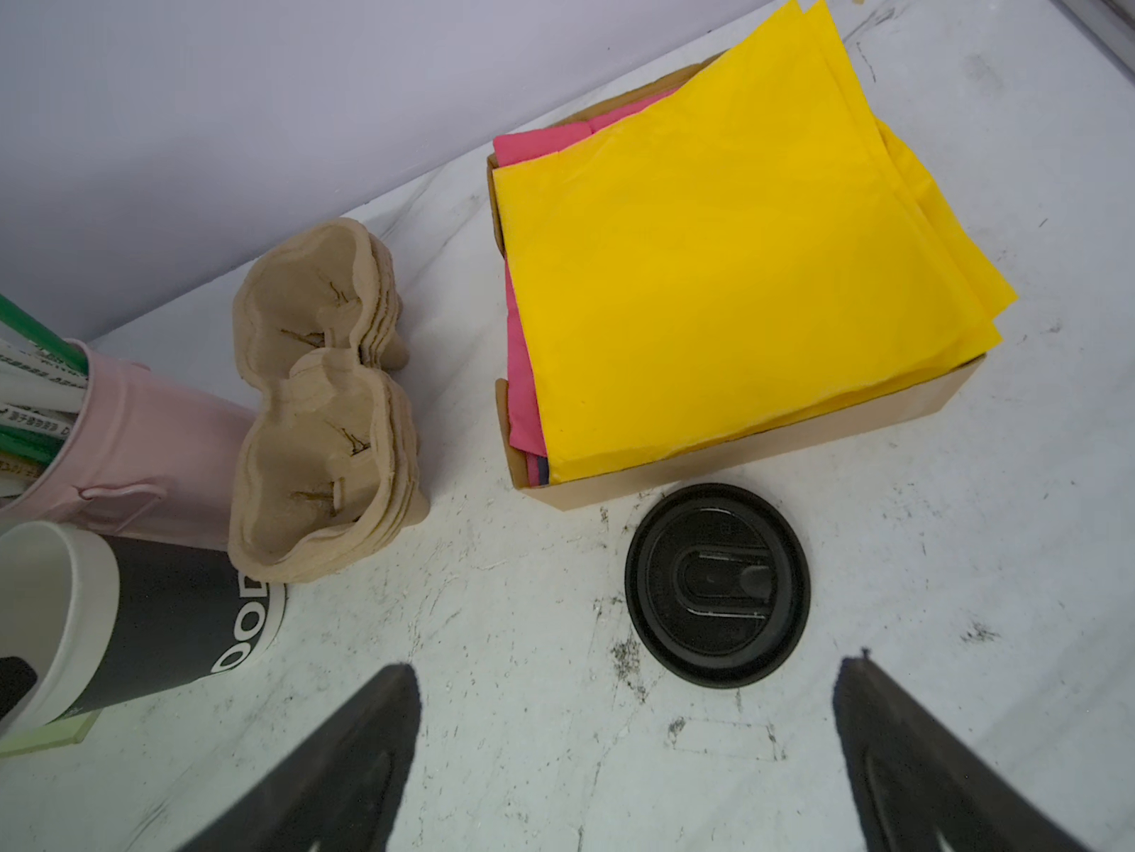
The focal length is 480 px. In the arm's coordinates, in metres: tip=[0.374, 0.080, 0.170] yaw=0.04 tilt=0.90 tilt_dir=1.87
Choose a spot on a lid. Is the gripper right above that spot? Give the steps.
Lid: at (716, 583)
Where the gripper would land: (710, 651)
Offset right in the picture ≈ 0.005 m
Offset up in the picture ≈ 0.027 m
Picture right, in the arm's axes = (cos(yaw), sin(yaw)) = (cos(0.04), sin(0.04)) = (0.999, 0.040)
Picture up, in the arm's axes = (-sin(yaw), cos(yaw)) = (-0.040, 0.999)
Move = offset right × picture right + offset up × picture up = 0.005 × (0.999, 0.040) + 0.027 × (-0.040, 0.999) = (0.004, 0.027) m
New position = tip + move = (0.374, 0.080) + (0.004, 0.027) = (0.378, 0.107) m
Distance to move = √(0.004² + 0.027²) = 0.027 m
Lined up (within 0.02 m)? 0.027 ≥ 0.02, so no
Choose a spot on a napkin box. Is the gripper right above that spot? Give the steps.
Napkin box: at (906, 403)
Where the gripper would land: (710, 651)
Offset right in the picture ≈ 0.096 m
Offset up in the picture ≈ 0.094 m
Picture right, in the arm's axes = (cos(yaw), sin(yaw)) = (cos(0.04), sin(0.04)) = (0.999, 0.040)
Picture up, in the arm's axes = (-sin(yaw), cos(yaw)) = (-0.040, 0.999)
Move = offset right × picture right + offset up × picture up = 0.096 × (0.999, 0.040) + 0.094 × (-0.040, 0.999) = (0.092, 0.098) m
New position = tip + move = (0.374, 0.080) + (0.092, 0.098) = (0.466, 0.178) m
Distance to move = √(0.092² + 0.098²) = 0.134 m
Lined up (within 0.02 m)? 0.134 ≥ 0.02, so no
